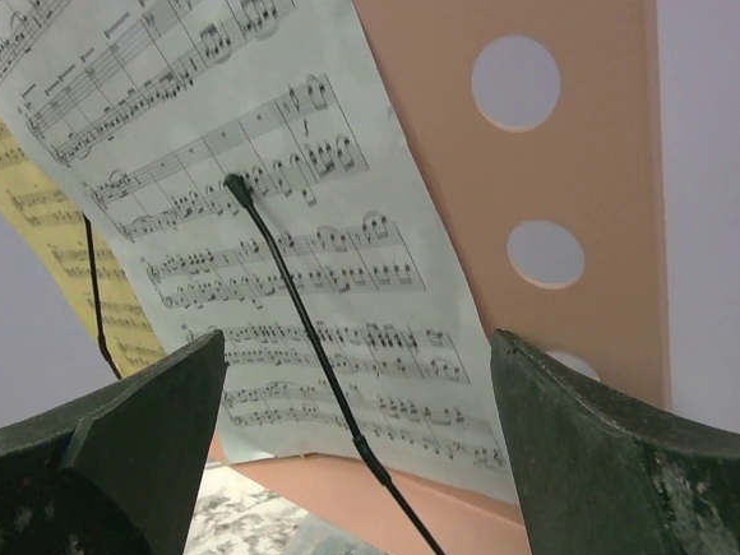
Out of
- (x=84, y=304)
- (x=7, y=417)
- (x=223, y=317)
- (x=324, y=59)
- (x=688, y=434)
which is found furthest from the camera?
(x=7, y=417)

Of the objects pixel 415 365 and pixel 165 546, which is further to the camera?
pixel 415 365

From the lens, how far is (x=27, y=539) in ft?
0.218

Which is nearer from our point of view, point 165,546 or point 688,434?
point 688,434

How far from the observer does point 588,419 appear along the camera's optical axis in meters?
0.081

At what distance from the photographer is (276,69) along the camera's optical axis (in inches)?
5.71

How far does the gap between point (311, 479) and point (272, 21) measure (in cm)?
21.9

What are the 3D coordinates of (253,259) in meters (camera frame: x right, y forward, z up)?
(-0.047, 0.203, 0.007)

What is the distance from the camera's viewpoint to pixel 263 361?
23.9cm

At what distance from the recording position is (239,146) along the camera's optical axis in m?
0.169

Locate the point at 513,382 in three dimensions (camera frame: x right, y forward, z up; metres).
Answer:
(0.036, 0.124, -0.026)

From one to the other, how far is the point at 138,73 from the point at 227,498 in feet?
2.755

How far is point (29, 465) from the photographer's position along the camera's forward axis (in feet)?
0.219

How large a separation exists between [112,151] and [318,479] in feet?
0.611

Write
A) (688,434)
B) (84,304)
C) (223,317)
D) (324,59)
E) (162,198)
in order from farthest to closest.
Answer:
(84,304)
(223,317)
(162,198)
(324,59)
(688,434)

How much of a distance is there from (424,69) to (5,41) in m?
0.182

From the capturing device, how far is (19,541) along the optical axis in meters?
0.065

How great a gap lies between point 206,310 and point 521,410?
17.1 centimetres

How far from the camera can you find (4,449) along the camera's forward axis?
68 millimetres

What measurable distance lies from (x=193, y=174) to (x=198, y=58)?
1.85 inches

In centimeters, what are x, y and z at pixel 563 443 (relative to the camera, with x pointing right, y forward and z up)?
(3.6, 9.1, -3.0)

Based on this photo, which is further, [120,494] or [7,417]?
[7,417]

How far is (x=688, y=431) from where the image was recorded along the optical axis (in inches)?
2.87
